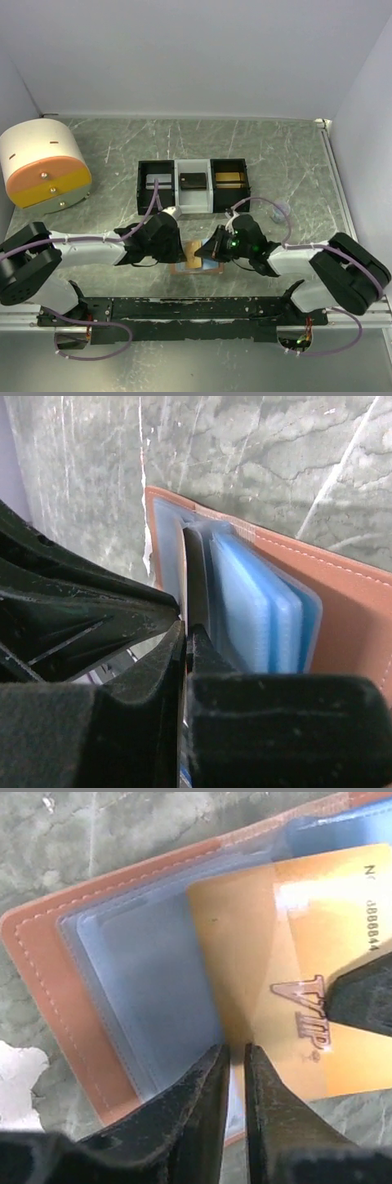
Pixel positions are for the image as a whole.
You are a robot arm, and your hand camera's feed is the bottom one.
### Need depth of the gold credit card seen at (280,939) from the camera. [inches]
Around 5.4 in.

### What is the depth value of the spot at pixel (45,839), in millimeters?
Around 121 mm.

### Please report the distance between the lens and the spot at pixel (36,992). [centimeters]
Around 13.1 cm.

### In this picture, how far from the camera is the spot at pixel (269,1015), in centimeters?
Around 14.8 cm.

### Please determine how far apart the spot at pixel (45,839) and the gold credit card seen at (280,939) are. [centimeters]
Around 6.6 cm.

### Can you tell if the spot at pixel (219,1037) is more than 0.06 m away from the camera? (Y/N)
Y.

